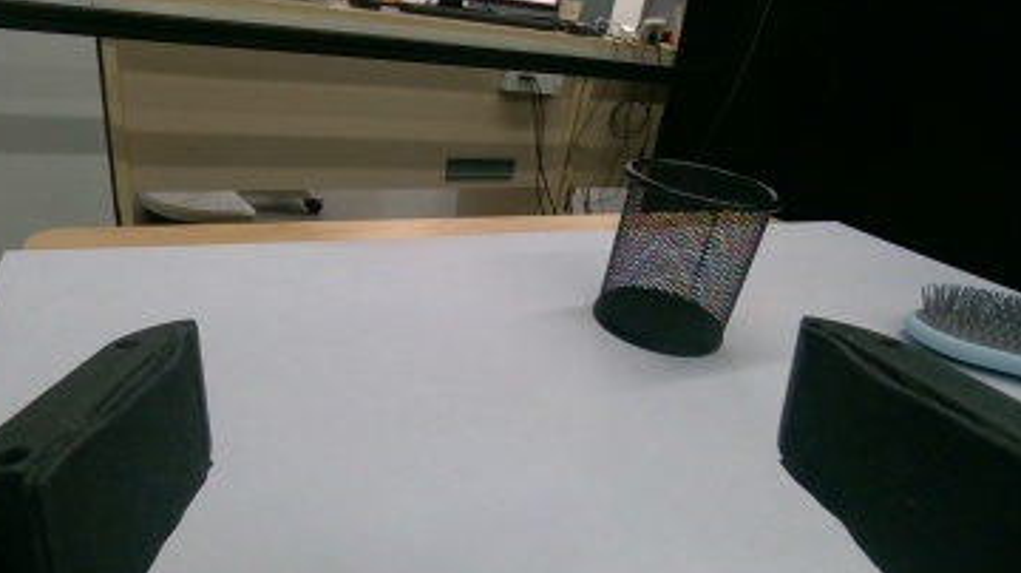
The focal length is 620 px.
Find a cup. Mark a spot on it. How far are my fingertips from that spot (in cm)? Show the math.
Where the fingertips would meet: pixel (479, 346), depth ≈ 11.4 cm
Cup: pixel (699, 208), depth ≈ 32.9 cm
Ahead = object depth - fingertip depth = 32.9 - 11.4 = 21.5 cm
Right of the fingertips ≈ 13.6 cm
Down from the fingertips ≈ -6.0 cm
Total distance = √(ahead² + right² + down²) = √(21.5² + 13.6² + (-6.0)²) = 26.1 cm
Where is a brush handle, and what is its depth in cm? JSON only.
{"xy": [994, 358], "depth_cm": 40.0}
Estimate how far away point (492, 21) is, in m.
1.690
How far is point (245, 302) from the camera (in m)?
0.366
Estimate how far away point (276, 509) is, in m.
0.228
